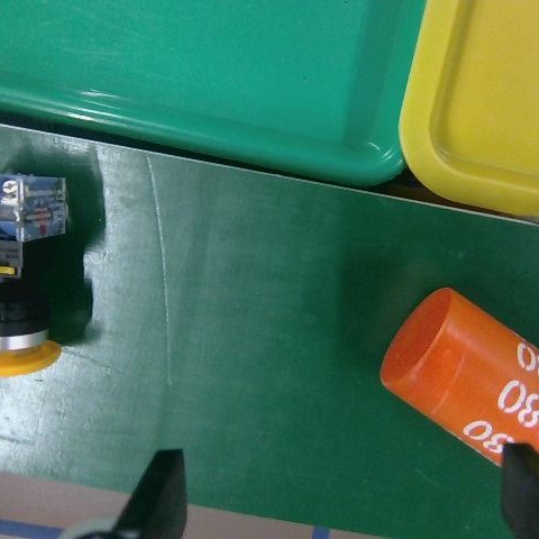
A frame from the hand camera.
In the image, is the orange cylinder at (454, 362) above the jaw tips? Yes.
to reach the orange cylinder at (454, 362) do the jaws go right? Yes.
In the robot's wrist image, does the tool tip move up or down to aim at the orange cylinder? Up.
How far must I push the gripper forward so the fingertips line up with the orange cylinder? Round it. Around 3 cm.
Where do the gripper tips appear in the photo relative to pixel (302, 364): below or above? Below.
